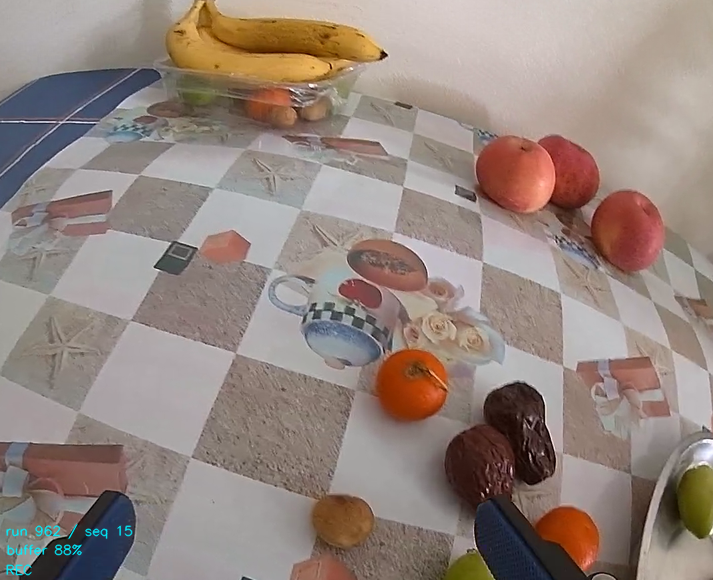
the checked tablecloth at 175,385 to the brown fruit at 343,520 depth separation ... 0.043 meters
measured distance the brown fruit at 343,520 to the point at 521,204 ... 0.296 meters
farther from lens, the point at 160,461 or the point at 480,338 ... the point at 480,338
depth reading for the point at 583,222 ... 0.391 meters
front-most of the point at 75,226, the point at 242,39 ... the point at 75,226
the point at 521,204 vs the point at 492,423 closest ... the point at 492,423
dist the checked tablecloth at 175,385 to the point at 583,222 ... 0.412 meters
